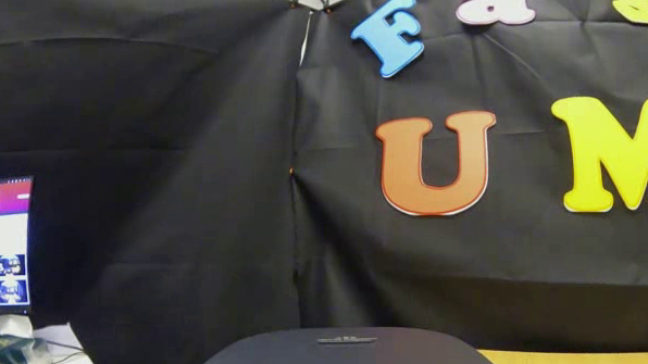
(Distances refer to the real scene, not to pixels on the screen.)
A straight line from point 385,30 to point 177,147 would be 69.1 cm long.
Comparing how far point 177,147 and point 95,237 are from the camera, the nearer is point 95,237.
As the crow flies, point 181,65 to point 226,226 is 53.5 cm.
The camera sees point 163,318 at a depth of 75.8 cm.
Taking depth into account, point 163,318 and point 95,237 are 29.8 cm apart.
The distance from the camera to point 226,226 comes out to 88.7 cm.
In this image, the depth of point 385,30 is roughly 95.1 cm.
